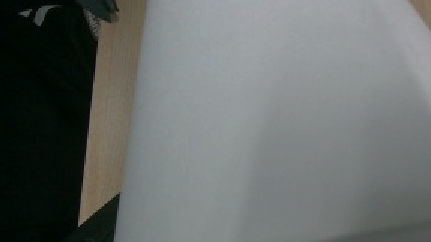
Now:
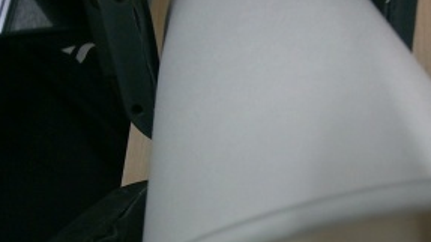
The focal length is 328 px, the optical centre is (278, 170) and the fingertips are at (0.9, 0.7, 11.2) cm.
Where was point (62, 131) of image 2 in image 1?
[23, 93]
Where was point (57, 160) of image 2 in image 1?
[20, 121]
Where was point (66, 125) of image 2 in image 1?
[28, 87]
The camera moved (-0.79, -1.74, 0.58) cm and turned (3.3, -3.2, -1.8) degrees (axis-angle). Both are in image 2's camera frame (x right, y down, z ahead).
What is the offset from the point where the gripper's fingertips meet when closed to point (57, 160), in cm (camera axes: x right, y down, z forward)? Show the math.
In image 1: (20, 121)
Lens distortion: small
With the camera's turn undone = (20, 121) rotated by (-3.3, 3.2, 1.8) degrees = (51, 134)
Shift in y = 134 - 160 = -26 px
Pixels from centre = 134 - 170 = -36 px
Depth = (focal length * move down - pixels from centre * move ahead) / shift = (328 * (-1.74) - (-36) * 0.58) / (-26) = (-570.72 - (-20.88)) / (-26) = -549.84 / (-26) = 21.1 cm
Right of the camera ≈ -14.4 cm
Down from the camera ≈ -0.7 cm
Offset = (right, down, depth) - fingertips = (-14.4, -0.7, 21.1) - (0.9, 0.7, 11.2) = (-15.3, -1.4, 9.9) cm
Between the fingers? no
